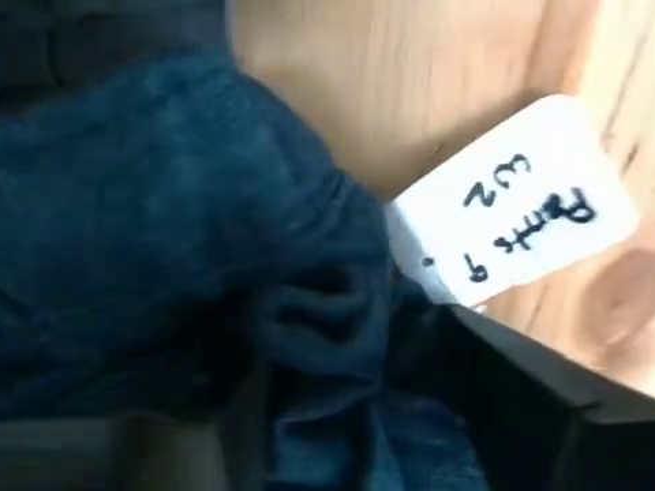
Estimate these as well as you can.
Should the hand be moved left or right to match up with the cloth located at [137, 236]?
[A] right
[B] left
[B] left
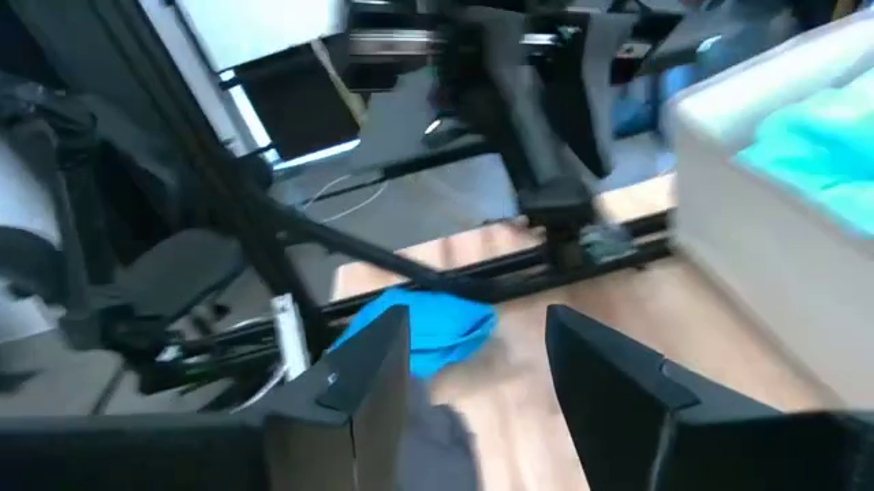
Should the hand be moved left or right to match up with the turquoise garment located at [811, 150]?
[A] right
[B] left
[A] right
